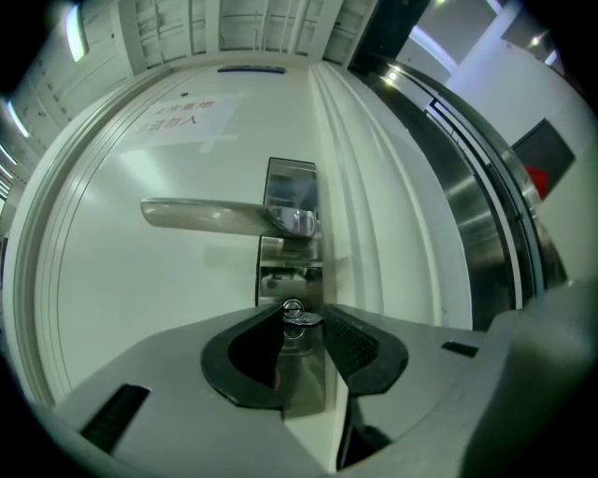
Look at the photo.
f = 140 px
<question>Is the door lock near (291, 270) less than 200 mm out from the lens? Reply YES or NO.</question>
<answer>YES</answer>
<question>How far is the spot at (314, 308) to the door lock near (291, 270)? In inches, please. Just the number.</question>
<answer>1.7</answer>
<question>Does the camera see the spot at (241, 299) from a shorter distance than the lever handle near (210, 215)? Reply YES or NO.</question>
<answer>NO</answer>
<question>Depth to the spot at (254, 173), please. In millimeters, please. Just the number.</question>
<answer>170</answer>
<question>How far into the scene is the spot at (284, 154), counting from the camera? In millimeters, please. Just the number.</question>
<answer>191</answer>
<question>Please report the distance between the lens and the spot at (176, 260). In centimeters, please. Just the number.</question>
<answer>11.8</answer>
